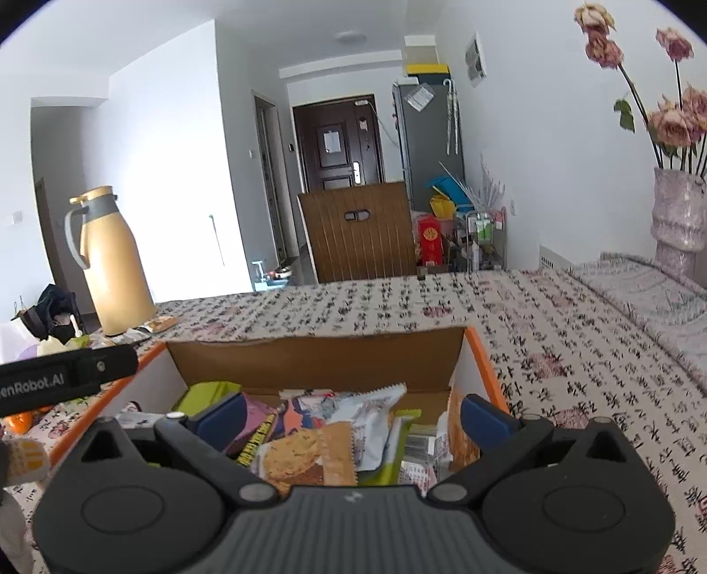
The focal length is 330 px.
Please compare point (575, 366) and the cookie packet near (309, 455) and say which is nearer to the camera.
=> The cookie packet near (309, 455).
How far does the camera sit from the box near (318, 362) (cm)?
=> 31.0 centimeters.
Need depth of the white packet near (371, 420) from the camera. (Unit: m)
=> 0.196 meters.
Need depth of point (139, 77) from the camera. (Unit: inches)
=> 77.3 inches.
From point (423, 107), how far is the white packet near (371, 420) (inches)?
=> 118.9 inches.
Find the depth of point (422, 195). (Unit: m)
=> 2.788 meters.
